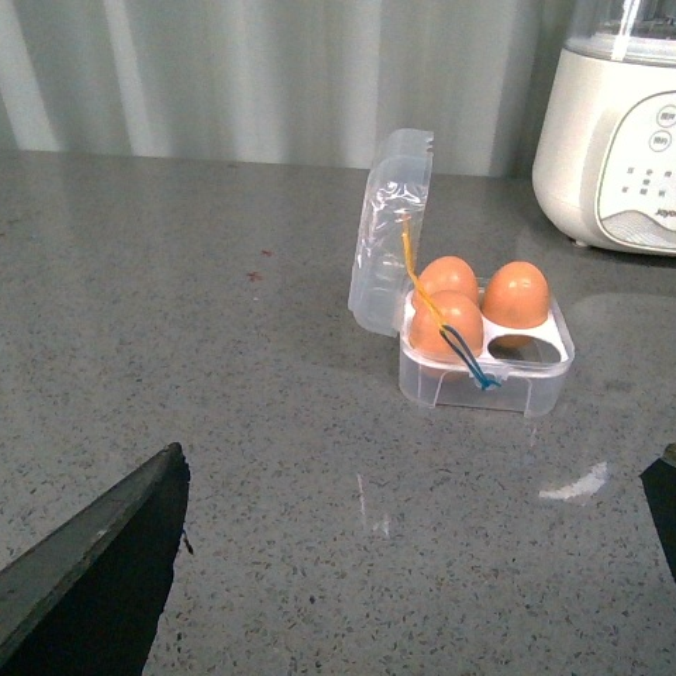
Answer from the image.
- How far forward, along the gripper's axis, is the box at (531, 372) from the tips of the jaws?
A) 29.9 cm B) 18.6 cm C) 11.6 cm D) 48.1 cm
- B
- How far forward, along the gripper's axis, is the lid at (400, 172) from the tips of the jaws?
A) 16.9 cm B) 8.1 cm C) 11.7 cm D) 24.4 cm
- D
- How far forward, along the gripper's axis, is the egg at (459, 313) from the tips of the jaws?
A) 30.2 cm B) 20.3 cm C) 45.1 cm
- B
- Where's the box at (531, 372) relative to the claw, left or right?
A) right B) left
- A
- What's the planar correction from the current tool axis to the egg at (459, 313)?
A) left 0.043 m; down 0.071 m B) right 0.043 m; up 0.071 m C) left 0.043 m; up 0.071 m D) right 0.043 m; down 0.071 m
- D
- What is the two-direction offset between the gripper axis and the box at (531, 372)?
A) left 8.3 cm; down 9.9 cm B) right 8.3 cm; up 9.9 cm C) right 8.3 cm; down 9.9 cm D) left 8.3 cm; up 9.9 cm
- C
